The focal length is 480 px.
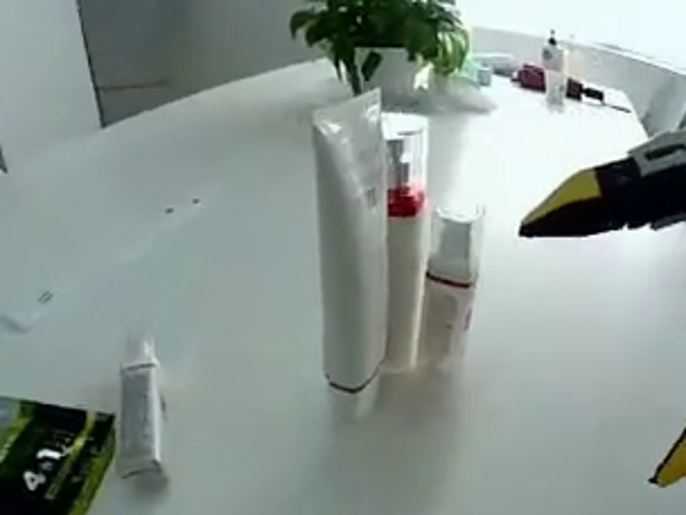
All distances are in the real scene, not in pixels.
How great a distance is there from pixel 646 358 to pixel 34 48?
2.99 metres

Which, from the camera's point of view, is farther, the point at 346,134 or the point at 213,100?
the point at 213,100

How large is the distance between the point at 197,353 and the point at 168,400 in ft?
0.16

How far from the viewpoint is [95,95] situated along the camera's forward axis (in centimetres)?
277.8

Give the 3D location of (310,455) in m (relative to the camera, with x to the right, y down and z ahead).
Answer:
(-0.017, 0.114, 0.259)

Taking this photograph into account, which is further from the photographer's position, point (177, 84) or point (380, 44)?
point (177, 84)

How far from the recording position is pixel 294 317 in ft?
1.22

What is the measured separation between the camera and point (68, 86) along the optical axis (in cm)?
243.0

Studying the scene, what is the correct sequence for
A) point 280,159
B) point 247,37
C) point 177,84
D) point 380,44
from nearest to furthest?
point 280,159 < point 380,44 < point 247,37 < point 177,84

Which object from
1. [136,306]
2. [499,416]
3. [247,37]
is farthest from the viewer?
[247,37]

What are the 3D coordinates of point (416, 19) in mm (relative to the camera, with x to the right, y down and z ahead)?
(163, -487, 881)

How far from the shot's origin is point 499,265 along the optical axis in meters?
0.44

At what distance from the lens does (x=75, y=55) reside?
95.13 inches

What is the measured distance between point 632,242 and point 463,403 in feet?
1.16

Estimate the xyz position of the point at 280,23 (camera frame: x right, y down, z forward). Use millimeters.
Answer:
(-304, -1364, 2517)

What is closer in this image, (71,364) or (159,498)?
(159,498)

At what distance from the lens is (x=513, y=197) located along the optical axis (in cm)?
57.7

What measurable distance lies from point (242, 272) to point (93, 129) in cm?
280.7

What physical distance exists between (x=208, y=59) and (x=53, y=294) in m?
2.76

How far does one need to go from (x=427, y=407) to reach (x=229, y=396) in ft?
0.43

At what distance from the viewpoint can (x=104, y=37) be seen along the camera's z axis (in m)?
2.90

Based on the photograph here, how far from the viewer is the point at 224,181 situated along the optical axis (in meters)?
0.63

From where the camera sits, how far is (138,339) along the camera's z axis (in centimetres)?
32.3
